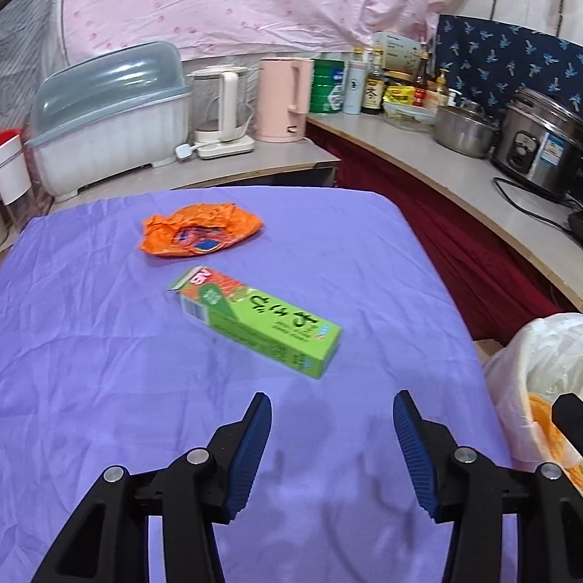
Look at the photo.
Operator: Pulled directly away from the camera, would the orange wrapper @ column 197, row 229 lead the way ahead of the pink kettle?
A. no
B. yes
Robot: A. no
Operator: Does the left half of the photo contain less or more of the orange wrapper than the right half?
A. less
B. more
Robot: B. more
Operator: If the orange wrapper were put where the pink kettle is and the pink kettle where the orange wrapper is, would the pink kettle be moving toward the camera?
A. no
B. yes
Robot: B. yes
